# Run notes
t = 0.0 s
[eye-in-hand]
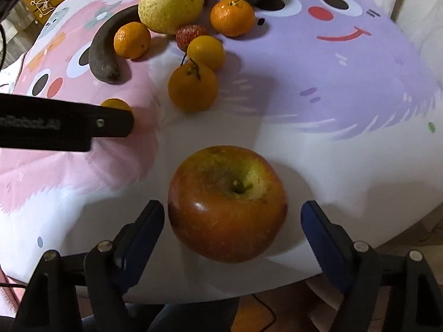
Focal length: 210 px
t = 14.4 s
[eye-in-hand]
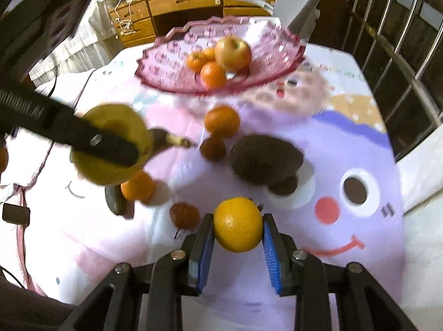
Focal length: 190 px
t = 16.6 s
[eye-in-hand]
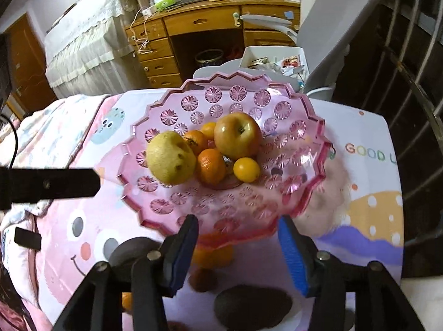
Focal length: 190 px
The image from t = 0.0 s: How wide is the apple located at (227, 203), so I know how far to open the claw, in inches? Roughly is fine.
Best guess: 2 inches.
